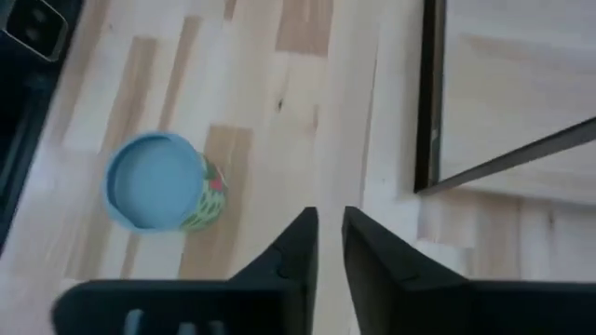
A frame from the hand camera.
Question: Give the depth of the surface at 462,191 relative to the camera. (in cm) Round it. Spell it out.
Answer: Twenty-four centimetres.

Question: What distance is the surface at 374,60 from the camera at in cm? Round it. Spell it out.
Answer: Twenty-six centimetres.

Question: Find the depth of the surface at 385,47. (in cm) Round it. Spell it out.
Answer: Twenty-seven centimetres.

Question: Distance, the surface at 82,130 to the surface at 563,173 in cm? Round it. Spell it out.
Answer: Thirty-six centimetres.

